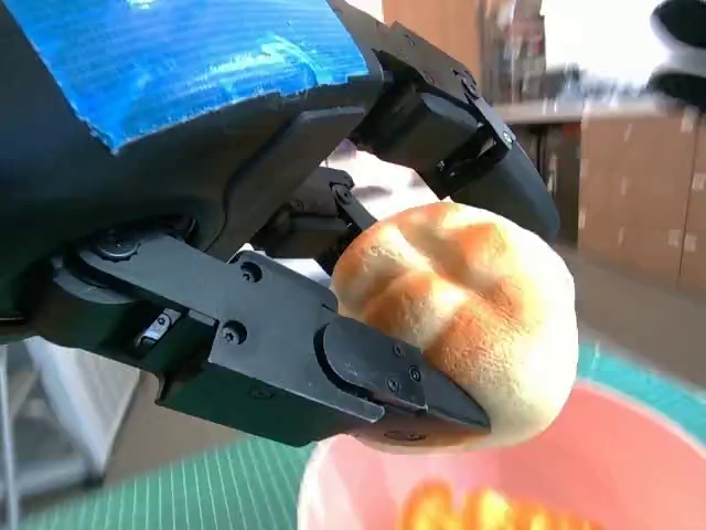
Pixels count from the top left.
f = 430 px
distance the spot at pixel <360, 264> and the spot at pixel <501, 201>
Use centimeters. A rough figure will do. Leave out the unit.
5
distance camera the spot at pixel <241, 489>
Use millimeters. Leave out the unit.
348
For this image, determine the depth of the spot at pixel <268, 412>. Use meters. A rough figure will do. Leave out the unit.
0.08
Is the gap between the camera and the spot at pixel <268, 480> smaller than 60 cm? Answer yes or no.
Yes.
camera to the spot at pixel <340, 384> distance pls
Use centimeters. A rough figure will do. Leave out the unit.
8
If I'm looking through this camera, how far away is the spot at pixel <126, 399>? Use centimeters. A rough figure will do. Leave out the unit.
118
